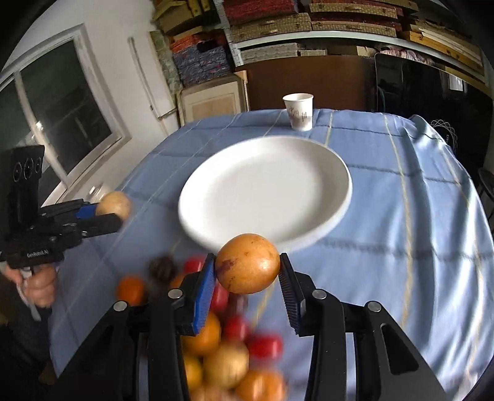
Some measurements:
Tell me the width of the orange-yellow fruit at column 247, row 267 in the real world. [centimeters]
3.8 centimeters
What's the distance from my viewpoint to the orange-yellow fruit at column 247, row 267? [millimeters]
103 millimeters
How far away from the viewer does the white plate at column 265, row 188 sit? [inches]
11.8 inches
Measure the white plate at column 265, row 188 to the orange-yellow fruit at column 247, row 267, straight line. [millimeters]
211 millimeters
